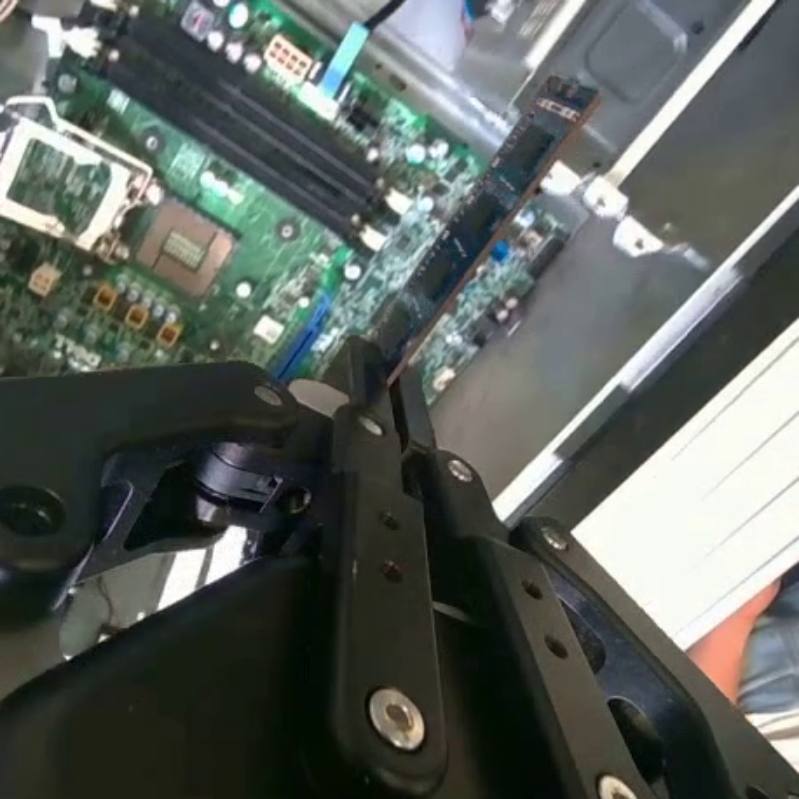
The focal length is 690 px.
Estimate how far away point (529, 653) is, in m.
0.077
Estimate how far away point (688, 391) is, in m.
0.211
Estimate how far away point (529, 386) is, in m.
0.313
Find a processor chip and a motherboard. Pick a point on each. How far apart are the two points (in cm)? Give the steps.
Processor chip: at (187, 248), depth ≈ 35.0 cm
Motherboard: at (206, 199), depth ≈ 33.9 cm
Offset across the image ≈ 2.5 cm
Depth offset = 35.0 - 33.9 = 1.1 cm
Total distance = √(offset across the image² + depth offset²) = √(2.5² + 1.1²) = 2.7 cm
